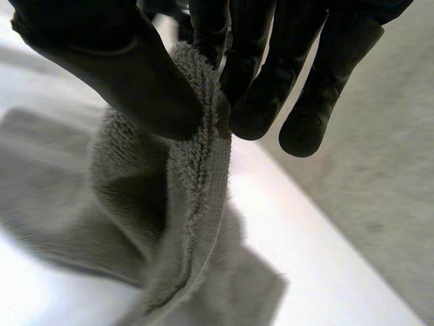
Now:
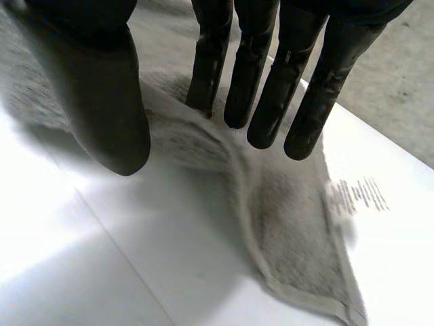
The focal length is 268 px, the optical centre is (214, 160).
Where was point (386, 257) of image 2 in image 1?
out of view
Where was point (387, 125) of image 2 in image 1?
[364, 246]
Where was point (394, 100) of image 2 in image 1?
[370, 228]
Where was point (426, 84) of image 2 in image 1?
[394, 223]
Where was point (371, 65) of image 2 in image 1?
[355, 196]
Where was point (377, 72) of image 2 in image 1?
[359, 203]
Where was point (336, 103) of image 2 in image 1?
[326, 219]
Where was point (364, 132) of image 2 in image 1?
[342, 249]
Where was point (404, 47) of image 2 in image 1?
[380, 190]
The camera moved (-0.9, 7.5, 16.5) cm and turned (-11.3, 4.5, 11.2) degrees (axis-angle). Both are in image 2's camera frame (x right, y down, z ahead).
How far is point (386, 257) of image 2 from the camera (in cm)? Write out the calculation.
In image 1: out of view, so can't triangulate
Estimated depth: about 27.3 cm
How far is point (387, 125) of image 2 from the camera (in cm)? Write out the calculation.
In image 1: (364, 246)
Lens distortion: small
Corrected for the turn = (364, 246) rotated by (11.3, -4.5, -11.2) degrees = (341, 162)
Disparity in x = 341 - 387 = -46 px
Pixels from centre = 341 - 214 = 127 px
Depth = (focal length * move right - pixels from centre * move ahead) / disparity = (268 * (-0.9) - 127 * 16.5) / (-46) = (-241.2 - 2095.5) / (-46) = -2336.7 / (-46) = 50.8 cm
